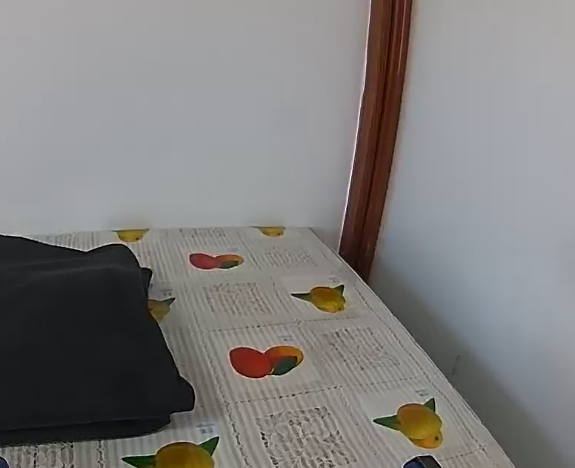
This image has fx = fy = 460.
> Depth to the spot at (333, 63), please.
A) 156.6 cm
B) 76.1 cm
B) 76.1 cm
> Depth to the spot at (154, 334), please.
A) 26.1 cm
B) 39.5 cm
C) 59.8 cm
B) 39.5 cm
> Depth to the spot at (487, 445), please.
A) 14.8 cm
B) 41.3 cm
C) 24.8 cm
B) 41.3 cm
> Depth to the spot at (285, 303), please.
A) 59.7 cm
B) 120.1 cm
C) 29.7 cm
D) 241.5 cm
A) 59.7 cm
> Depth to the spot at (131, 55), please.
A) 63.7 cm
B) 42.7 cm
A) 63.7 cm
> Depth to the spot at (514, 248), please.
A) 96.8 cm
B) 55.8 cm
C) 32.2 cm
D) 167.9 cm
B) 55.8 cm
